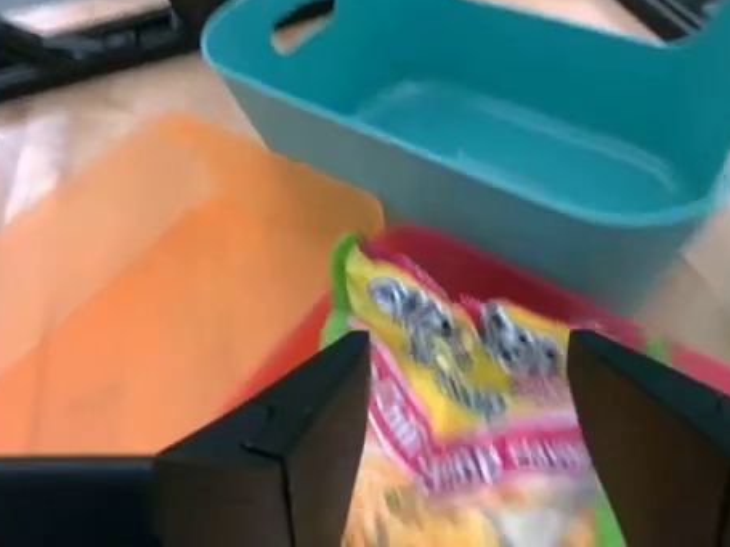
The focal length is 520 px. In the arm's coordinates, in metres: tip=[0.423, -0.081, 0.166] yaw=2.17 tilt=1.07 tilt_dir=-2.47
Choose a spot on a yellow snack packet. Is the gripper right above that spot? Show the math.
Yellow snack packet: pixel (456, 379)
Spot straight below the gripper: (479, 457)
Error right in the picture ≈ -0.006 m
Error up in the picture ≈ 0.026 m
Picture right, in the arm's axes = (cos(yaw), sin(yaw)) = (cos(2.17), sin(2.17)) = (-0.564, 0.826)
Picture up, in the arm's axes = (-sin(yaw), cos(yaw)) = (-0.826, -0.564)
Move = error right · picture right + error up · picture up = -0.006 · (-0.564, 0.826) + 0.026 · (-0.826, -0.564) = (-0.018, -0.020) m
Target = tip + move = (0.423, -0.081) + (-0.018, -0.020) = (0.405, -0.101) m
Length of the move = √((-0.018)² + (-0.020)²) = 0.027 m
Lined up (within 0.02 m)? 0.027 ≥ 0.02, so no
